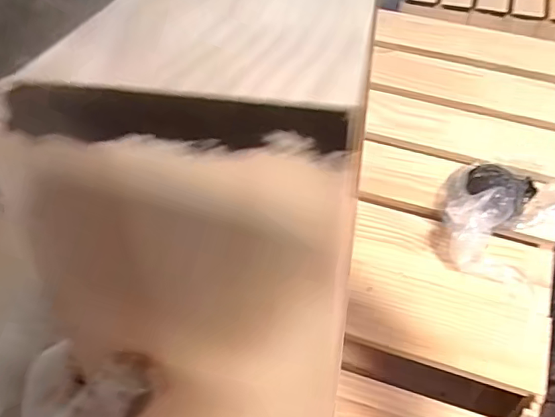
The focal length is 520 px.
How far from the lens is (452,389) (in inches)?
32.60

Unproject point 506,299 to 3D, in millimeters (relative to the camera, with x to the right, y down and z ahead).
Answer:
(272, 108, 591)

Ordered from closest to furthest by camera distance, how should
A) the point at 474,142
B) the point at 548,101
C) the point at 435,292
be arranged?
the point at 435,292
the point at 474,142
the point at 548,101

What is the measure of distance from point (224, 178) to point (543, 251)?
0.60 metres

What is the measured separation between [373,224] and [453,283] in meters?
0.13

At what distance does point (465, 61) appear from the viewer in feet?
2.85

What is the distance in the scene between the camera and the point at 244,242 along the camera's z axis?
0.17 meters

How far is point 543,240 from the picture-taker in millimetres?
636

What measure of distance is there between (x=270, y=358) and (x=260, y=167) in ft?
0.33

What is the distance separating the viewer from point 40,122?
16.1 cm

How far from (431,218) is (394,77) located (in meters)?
0.29

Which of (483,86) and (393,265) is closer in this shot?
(393,265)

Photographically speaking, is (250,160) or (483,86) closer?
(250,160)

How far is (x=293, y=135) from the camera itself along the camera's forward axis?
14.8 cm

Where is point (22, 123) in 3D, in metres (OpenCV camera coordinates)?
(-0.074, -0.025, 0.162)

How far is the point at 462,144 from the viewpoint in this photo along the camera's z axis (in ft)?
2.36

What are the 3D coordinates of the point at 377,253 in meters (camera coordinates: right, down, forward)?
(0.125, 0.056, 0.638)

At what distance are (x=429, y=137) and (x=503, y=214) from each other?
17.4 centimetres

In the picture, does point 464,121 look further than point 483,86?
No

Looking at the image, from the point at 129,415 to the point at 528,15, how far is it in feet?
5.70

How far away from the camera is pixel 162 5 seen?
0.20 meters

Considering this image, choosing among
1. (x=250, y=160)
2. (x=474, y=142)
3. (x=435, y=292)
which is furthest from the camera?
(x=474, y=142)

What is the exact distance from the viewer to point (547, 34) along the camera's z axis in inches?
59.97
